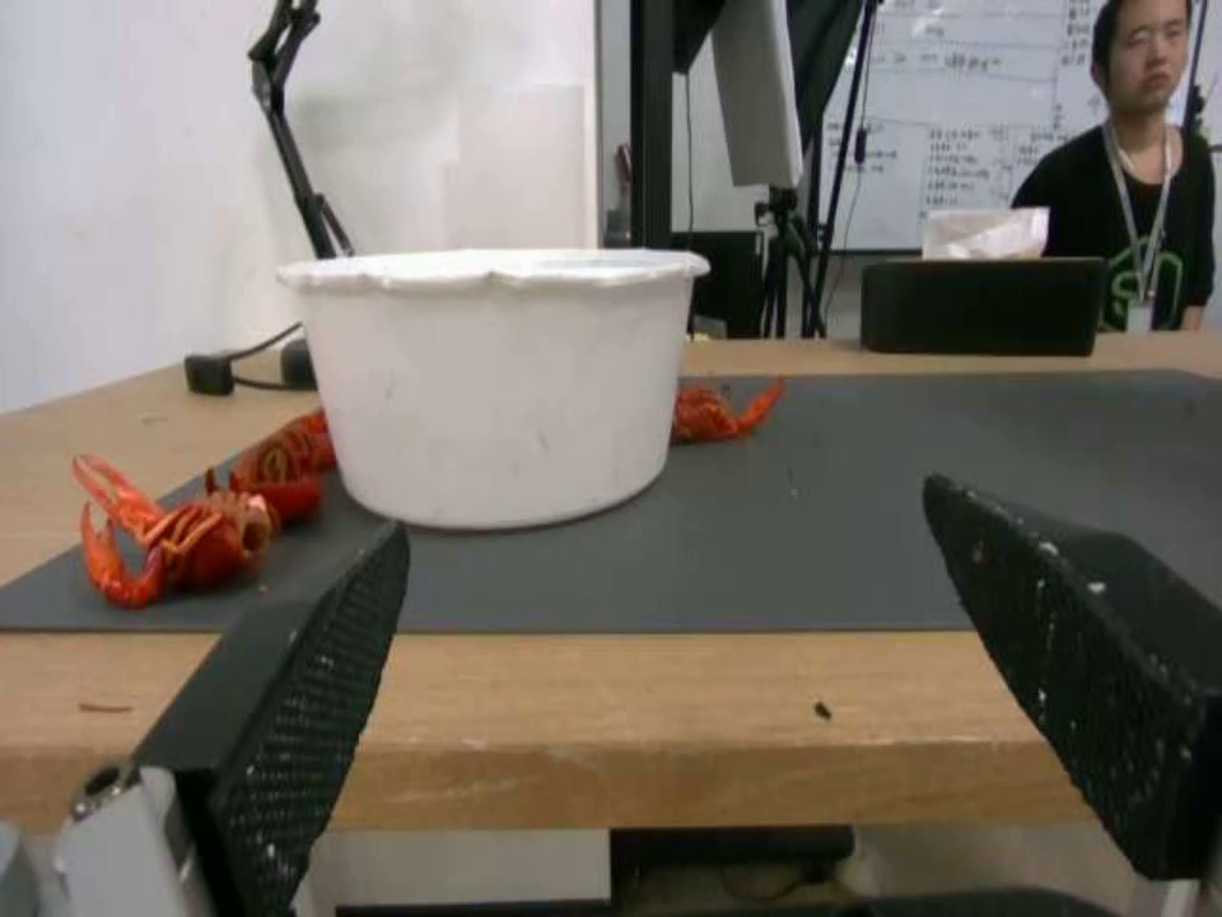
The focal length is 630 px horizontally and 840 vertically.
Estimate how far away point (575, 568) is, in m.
0.259
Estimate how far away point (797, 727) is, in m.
0.176
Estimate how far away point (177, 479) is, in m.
0.377
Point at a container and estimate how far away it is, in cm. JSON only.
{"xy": [498, 383], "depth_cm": 26.2}
